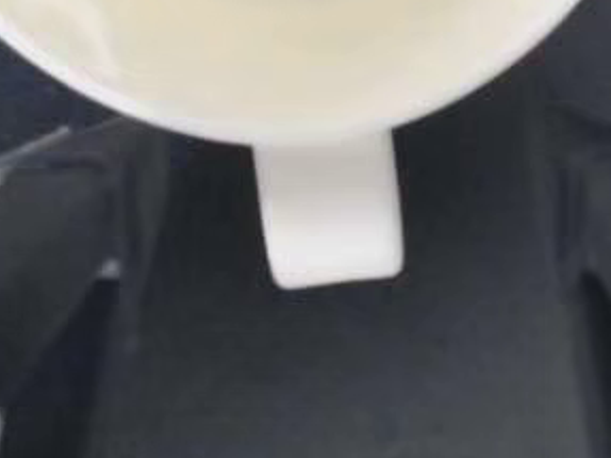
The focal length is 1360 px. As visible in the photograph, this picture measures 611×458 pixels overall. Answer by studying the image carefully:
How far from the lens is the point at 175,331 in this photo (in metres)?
0.232

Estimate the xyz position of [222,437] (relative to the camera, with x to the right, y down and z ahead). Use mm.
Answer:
(-14, 36, 236)

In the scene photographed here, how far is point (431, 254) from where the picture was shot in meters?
0.231

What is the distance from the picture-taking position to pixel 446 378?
9.26 inches

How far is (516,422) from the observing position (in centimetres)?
23.7

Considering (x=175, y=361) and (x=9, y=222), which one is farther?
(x=175, y=361)

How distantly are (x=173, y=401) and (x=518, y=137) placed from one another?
7.4 centimetres

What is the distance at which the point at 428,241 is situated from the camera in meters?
0.230

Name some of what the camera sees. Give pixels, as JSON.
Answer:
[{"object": "handle", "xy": [331, 218]}]

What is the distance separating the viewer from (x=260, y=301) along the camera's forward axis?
9.12 inches

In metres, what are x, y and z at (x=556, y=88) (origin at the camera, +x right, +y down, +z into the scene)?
(0.042, -0.024, 0.226)

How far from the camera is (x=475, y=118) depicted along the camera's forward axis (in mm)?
226

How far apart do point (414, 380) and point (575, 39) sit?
64mm

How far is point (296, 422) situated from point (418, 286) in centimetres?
3.2

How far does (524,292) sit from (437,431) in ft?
0.094

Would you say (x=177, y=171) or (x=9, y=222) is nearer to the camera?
(x=9, y=222)

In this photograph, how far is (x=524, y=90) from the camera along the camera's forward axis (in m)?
0.226
